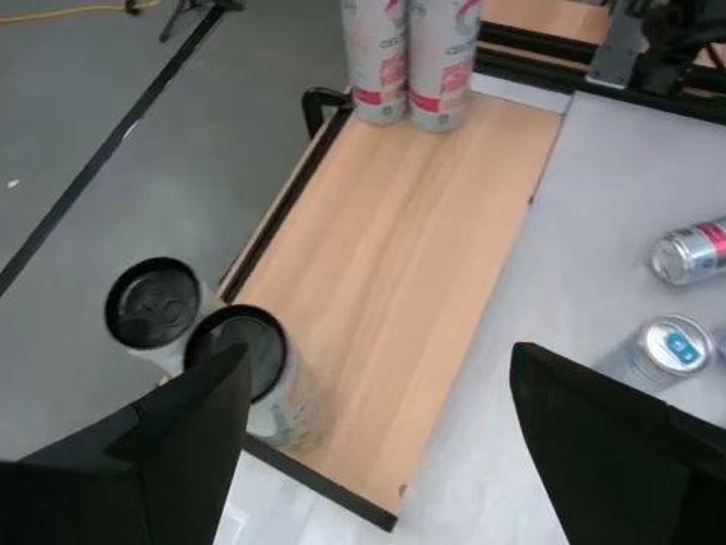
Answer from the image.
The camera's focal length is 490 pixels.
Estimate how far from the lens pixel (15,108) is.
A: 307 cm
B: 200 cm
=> B
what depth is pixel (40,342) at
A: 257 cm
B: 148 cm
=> B
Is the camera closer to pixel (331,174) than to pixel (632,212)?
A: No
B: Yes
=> B
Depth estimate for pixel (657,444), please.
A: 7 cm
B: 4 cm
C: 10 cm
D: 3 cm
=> A
